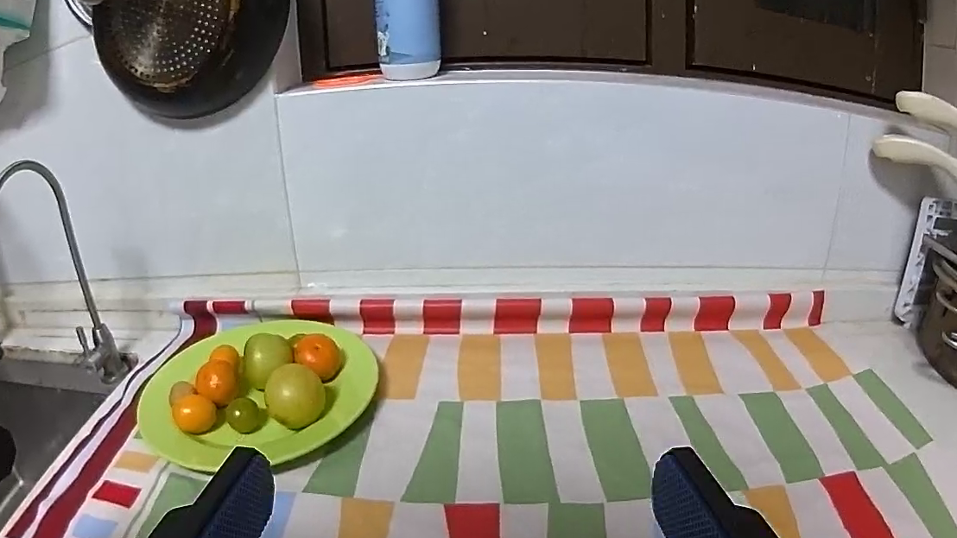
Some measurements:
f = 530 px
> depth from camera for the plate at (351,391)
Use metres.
0.432m
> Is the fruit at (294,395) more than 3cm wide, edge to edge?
yes
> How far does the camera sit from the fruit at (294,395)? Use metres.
0.386m
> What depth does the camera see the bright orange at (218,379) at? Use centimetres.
41.5cm
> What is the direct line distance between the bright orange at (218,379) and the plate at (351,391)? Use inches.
4.6in
